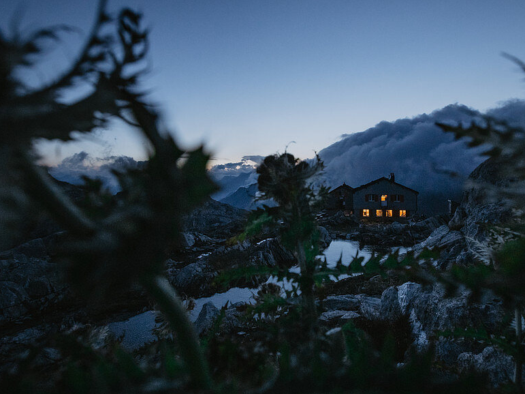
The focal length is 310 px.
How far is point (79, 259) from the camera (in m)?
0.17
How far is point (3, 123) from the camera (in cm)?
17.3
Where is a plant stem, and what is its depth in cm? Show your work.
Pixel: (180, 328)
Edges: (154, 276), (208, 388)
Size in pixels = √((208 − 154)² + (388 − 276)²) = 124 px
Real size ≈ 7.5 cm
Distance = focal length × real size ÷ size in pixels = 310 × 7.5 ÷ 124 = 18.8 cm
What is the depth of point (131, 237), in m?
0.18
